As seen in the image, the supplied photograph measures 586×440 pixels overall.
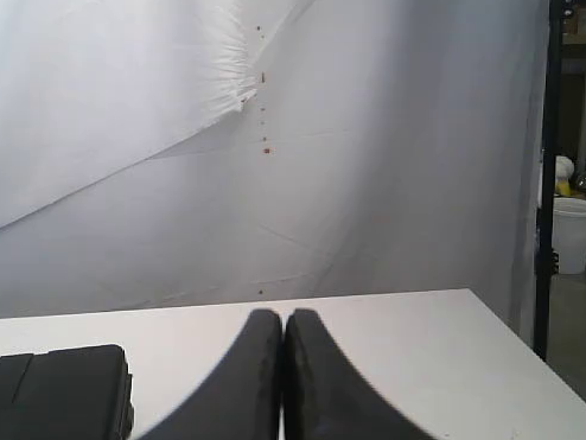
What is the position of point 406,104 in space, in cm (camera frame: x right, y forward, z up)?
(19.6, 102.1, 20.0)

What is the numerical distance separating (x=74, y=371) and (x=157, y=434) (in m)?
0.434

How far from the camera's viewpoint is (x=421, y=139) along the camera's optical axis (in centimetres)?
103.9

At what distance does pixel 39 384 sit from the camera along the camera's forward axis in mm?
448

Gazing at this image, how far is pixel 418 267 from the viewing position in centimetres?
110.8

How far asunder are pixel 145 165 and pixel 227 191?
0.146m

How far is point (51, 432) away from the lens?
1.286 feet

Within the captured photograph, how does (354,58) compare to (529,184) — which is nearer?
(354,58)

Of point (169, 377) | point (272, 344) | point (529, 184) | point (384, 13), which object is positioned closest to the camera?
point (272, 344)

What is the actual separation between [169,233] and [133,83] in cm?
26.0

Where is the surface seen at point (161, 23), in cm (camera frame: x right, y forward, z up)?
(-20.4, 90.6, 30.6)

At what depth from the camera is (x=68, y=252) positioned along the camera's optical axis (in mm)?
1000

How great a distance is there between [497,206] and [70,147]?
2.478 ft

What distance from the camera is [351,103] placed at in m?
1.011

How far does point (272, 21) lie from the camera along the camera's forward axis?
37.63 inches

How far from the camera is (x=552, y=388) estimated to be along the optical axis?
55.8 centimetres

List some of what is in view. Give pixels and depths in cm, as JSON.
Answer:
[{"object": "case", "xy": [4, 431], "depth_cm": 39.4}, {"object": "black pole", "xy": [549, 155], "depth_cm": 101.5}]
